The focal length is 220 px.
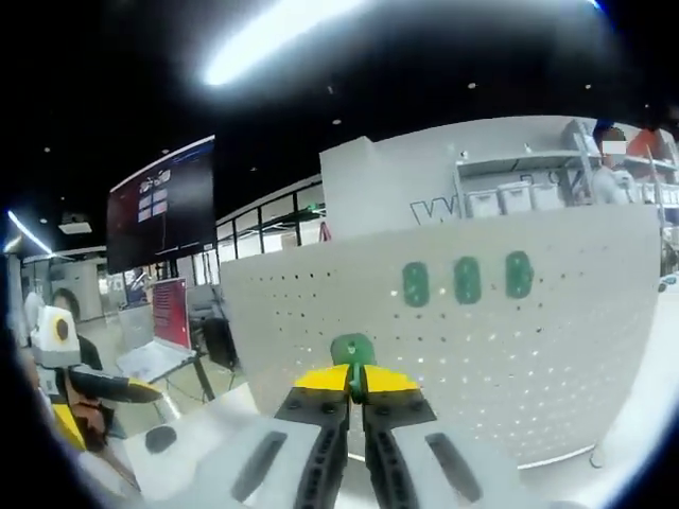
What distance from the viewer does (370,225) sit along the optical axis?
2776 mm

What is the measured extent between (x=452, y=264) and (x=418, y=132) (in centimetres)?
289.1

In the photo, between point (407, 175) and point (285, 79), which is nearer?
point (285, 79)

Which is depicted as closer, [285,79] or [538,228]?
[538,228]

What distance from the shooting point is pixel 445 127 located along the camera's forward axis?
2290mm

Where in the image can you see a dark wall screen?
(160, 217)

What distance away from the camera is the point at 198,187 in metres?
0.504

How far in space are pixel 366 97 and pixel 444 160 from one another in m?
1.184

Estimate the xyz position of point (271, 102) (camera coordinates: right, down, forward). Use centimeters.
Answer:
(-84.0, -162.8, 177.3)

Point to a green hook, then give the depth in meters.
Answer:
(351,350), 0.124 meters

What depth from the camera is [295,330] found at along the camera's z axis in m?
0.300

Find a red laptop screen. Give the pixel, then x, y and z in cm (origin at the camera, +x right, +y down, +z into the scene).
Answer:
(170, 313), at (-63.8, 18.4, 57.7)

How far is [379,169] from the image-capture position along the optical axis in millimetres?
2729

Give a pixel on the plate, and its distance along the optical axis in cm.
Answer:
(500, 350), 17.9 cm

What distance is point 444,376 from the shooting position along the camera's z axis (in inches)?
8.21

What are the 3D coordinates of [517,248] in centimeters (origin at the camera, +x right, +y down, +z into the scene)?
(15.1, -1.1, 16.7)

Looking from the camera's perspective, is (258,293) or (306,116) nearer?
(258,293)

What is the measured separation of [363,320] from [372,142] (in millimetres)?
3013

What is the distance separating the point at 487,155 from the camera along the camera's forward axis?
2114mm

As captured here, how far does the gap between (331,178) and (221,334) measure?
7.926 feet

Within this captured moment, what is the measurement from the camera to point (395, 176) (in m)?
2.659
